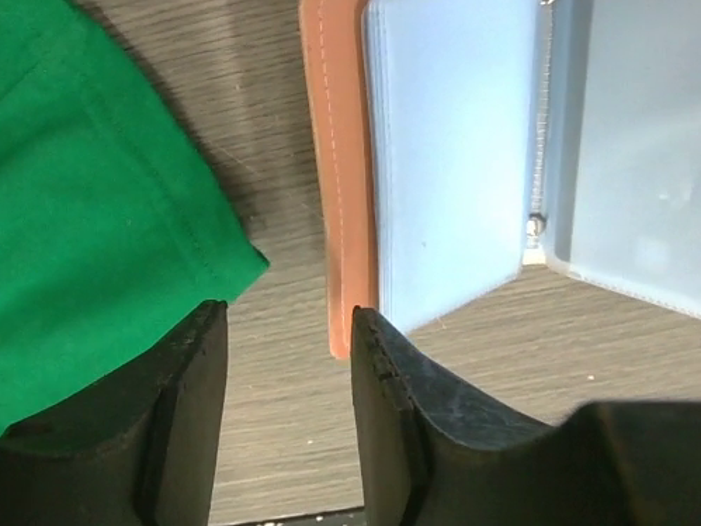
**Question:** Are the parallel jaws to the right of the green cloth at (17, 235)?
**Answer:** yes

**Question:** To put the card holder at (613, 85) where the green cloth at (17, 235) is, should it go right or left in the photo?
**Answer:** left

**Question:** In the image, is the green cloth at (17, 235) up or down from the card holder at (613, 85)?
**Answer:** down

